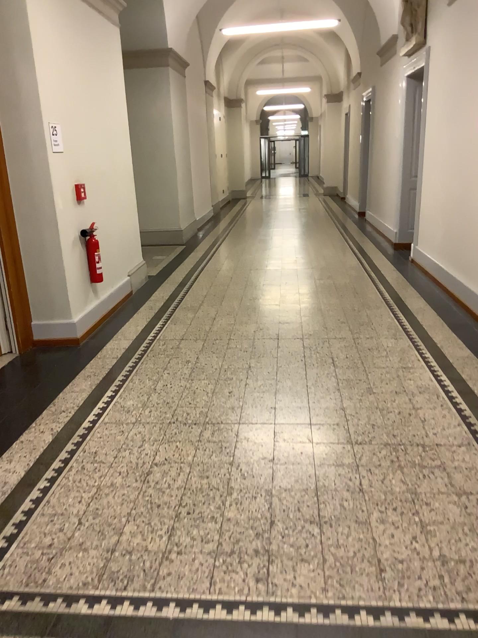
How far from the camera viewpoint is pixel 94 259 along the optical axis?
15.4 feet

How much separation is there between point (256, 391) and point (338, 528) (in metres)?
1.34

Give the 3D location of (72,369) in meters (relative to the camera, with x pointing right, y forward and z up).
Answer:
(-1.21, 3.85, -0.41)

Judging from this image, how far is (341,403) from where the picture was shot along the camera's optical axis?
3.16 meters

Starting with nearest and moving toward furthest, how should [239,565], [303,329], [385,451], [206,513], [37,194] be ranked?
[239,565]
[206,513]
[385,451]
[37,194]
[303,329]

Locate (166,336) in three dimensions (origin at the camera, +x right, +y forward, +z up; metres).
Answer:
(-0.60, 4.43, -0.20)

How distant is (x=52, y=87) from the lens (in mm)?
4051

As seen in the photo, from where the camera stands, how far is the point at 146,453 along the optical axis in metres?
2.72

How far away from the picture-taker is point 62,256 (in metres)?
4.22

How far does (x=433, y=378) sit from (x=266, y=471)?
1.48m

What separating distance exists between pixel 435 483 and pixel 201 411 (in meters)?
1.36

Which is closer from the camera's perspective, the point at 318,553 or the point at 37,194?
the point at 318,553

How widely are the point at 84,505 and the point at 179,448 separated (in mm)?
587

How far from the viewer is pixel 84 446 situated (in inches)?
110

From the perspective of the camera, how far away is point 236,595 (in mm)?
1816

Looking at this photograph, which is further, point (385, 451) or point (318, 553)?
point (385, 451)

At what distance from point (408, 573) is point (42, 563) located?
135 cm

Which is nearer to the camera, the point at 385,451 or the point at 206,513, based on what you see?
the point at 206,513

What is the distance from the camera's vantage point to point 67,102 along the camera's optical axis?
4.43m

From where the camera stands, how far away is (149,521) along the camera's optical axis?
7.26 ft

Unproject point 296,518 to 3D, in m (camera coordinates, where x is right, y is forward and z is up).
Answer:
(0.24, 2.19, -0.85)

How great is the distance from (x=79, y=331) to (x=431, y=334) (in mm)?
2876

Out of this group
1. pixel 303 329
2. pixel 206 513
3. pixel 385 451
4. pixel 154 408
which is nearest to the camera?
pixel 206 513
